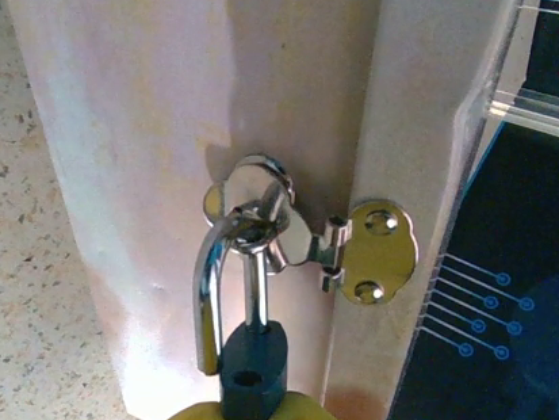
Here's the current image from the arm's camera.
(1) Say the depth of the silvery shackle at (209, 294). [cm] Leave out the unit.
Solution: 8.9
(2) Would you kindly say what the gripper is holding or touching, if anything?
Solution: The gripper appears to be holding a padlock by its dark body.
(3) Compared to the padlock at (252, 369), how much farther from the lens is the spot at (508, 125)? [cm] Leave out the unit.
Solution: 74.8
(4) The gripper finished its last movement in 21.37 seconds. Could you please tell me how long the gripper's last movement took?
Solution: The gripper's last movement took 21.37 seconds.
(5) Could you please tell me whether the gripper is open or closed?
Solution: Closed on an object
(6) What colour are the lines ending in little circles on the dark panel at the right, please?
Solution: Light blue
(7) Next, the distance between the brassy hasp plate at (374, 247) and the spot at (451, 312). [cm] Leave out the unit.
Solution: 69.3
